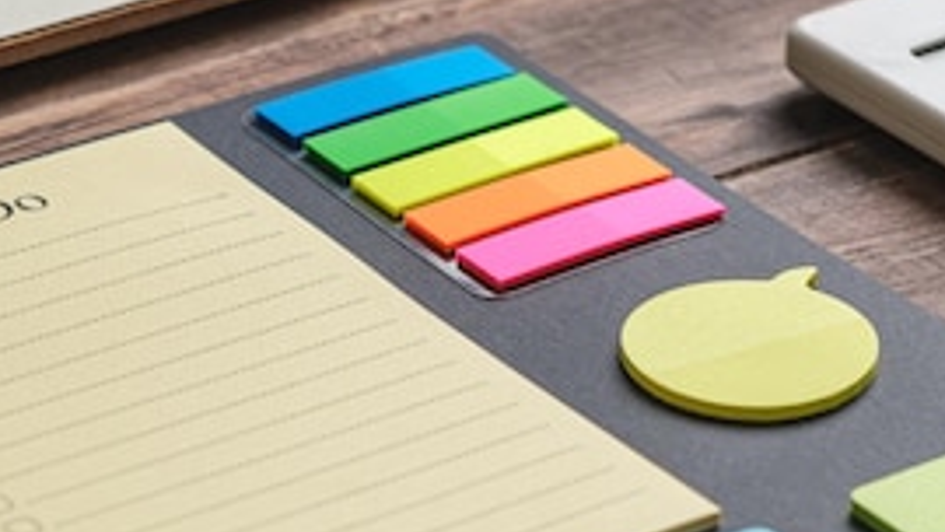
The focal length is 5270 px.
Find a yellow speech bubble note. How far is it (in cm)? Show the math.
Position in the image: (750, 348)
Opposite edges: (621, 344), (876, 351)
Apparent span = sqrt((876 - 621)**2 + (351 - 344)**2) = 255 px
Real span ~ 3.3 cm
Distance from the camera = focal length * real span / apparent span = 5270 * 3.3 / 255 = 68.2 cm
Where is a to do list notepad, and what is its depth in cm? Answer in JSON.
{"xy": [173, 418], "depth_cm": 66.3}
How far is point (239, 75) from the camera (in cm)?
75.0
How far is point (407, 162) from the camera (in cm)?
71.9
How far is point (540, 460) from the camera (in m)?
0.659
